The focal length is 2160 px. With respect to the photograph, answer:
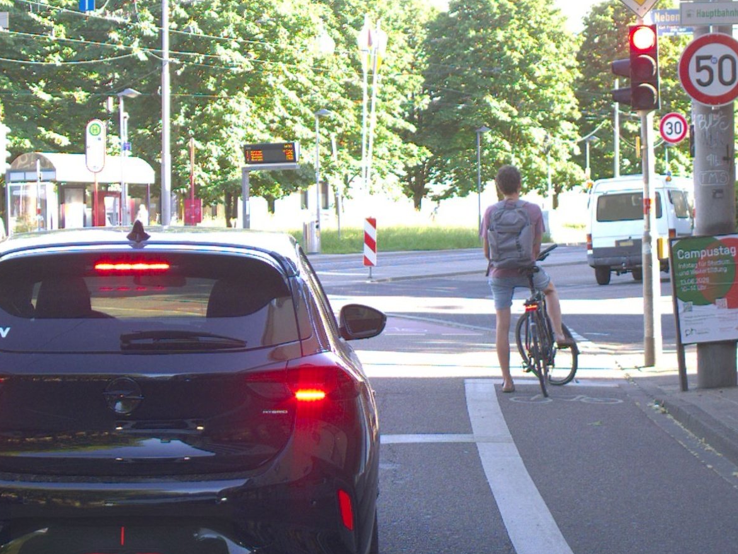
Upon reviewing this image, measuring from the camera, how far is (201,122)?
247 ft

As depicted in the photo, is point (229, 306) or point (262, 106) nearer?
point (229, 306)

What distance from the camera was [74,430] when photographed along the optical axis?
22.8ft

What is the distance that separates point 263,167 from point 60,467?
6977 cm

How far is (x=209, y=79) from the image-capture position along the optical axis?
7566 cm

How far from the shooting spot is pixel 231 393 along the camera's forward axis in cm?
697

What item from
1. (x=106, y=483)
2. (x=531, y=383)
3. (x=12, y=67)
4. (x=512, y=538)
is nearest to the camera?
(x=106, y=483)

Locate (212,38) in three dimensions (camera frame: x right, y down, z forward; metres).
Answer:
(-5.67, -8.53, 77.74)

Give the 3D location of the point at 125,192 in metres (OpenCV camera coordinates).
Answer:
(-7.16, -2.47, 63.24)

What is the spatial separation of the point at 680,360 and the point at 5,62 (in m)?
45.5

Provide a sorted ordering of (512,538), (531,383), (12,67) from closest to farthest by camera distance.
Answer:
(512,538) < (531,383) < (12,67)

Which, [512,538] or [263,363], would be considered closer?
[263,363]

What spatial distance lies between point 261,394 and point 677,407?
1027cm

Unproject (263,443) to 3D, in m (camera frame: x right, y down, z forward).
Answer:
(-0.34, 0.53, 7.00)

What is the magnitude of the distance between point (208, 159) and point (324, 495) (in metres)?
69.3

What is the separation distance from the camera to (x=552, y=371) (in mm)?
18915

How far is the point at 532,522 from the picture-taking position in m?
10.6

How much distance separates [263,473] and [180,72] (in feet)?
222

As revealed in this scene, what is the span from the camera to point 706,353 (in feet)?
74.7

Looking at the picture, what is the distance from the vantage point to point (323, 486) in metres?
7.01

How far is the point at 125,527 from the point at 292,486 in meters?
0.55

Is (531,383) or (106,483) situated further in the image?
(531,383)

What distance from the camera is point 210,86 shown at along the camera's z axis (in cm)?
7564
